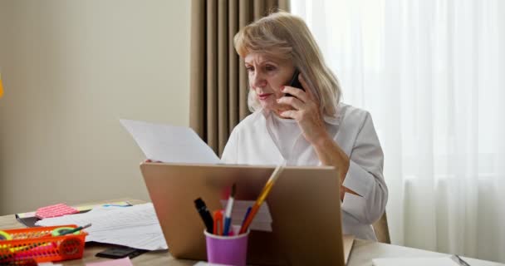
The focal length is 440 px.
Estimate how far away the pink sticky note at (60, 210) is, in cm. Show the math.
Edges: (35, 216), (76, 208)
Actual size across the line of sight: about 11.6 cm
Size in the image = sqrt((76 - 35)^2 + (216 - 208)^2) = 42 px
Depth = focal length * actual size / size in the image = 440 * 11.6 / 42 = 121.5 cm
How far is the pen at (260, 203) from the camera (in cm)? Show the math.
Edges: (279, 164), (240, 234)
Actual size across the line of sight: about 11.5 cm
Size in the image = sqrt((279 - 240)^2 + (234 - 164)^2) = 80 px
Depth = focal length * actual size / size in the image = 440 * 11.5 / 80 = 63.2 cm
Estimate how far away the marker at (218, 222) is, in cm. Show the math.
Edges: (218, 210), (219, 235)
Actual size across the line of sight: about 3.7 cm
Size in the image = sqrt((219 - 218)^2 + (235 - 210)^2) = 25 px
Depth = focal length * actual size / size in the image = 440 * 3.7 / 25 = 65.1 cm
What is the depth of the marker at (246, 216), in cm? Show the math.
Edges: (250, 206), (241, 226)
Actual size across the line of sight: about 3.3 cm
Size in the image = sqrt((250 - 241)^2 + (226 - 206)^2) = 22 px
Depth = focal length * actual size / size in the image = 440 * 3.3 / 22 = 66.0 cm
